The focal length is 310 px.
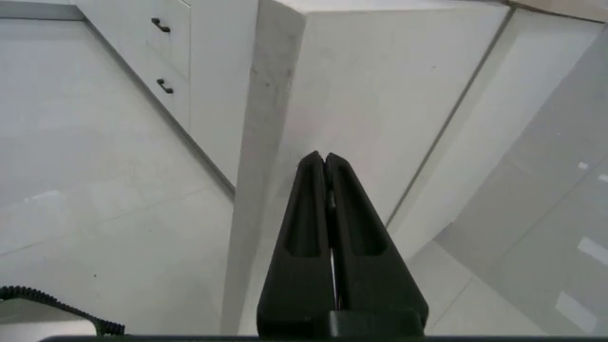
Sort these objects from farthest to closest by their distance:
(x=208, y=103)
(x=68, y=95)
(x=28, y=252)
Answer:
(x=68, y=95) > (x=208, y=103) > (x=28, y=252)

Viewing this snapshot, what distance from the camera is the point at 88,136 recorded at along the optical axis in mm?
1153

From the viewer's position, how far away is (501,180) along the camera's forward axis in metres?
0.902

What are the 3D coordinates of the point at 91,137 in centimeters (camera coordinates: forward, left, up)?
(115.1, 79.9, 14.0)

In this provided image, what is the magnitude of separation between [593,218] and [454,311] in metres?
0.430

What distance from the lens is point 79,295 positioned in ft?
2.357

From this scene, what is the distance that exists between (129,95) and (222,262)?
3.321 ft

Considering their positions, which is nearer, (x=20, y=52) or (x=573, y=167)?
(x=573, y=167)

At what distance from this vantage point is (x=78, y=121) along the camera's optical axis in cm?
121.0

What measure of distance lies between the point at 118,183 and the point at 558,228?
1314 mm

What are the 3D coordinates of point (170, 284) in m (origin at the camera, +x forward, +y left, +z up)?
(0.782, 0.339, -0.278)

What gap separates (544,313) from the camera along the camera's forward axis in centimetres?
94.4

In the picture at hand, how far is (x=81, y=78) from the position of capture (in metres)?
1.464

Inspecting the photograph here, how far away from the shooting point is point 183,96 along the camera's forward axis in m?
1.124

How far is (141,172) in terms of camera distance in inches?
41.54

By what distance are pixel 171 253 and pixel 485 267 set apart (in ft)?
3.231

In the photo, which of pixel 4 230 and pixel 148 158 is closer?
pixel 4 230

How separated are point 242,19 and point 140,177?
627mm

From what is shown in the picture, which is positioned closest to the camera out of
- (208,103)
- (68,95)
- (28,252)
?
(28,252)

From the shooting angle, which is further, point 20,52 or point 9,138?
point 20,52

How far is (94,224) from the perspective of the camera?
34.28 inches

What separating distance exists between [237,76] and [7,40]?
155.9 cm

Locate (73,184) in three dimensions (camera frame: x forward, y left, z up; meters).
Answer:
(0.962, 0.724, -0.031)
